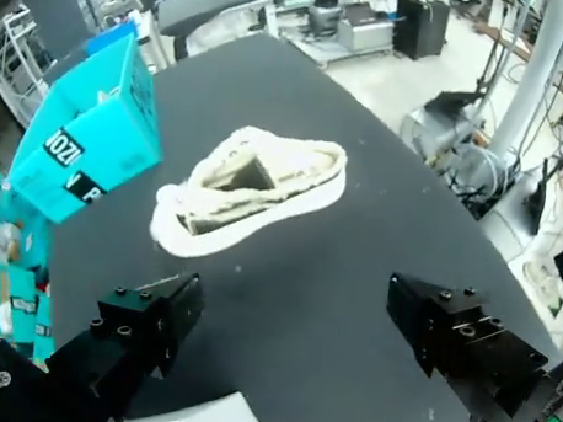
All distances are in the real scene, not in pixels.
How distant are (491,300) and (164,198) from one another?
0.429 meters

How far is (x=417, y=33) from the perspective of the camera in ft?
5.066

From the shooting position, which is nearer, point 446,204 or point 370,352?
point 370,352

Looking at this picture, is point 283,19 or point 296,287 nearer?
point 296,287

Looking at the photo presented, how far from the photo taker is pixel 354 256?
0.995ft

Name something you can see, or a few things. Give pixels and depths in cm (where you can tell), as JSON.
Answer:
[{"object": "shoe", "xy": [251, 187]}, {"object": "shoebox", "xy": [96, 138], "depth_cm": 31.9}]

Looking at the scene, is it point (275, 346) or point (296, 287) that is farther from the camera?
point (296, 287)

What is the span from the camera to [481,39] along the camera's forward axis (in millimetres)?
2020

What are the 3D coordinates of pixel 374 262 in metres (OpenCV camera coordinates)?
(0.111, 0.064, 0.296)

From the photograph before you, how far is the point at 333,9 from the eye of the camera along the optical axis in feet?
5.860

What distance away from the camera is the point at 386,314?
0.864ft

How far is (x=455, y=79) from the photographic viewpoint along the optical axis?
1603mm

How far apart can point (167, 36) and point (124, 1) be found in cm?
388.9

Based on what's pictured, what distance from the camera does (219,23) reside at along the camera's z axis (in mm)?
2128

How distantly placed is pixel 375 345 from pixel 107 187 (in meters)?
0.486

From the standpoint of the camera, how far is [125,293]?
0.074m

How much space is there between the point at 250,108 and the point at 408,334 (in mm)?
464

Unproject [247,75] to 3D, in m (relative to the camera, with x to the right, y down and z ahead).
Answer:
(-0.081, -0.307, 0.534)
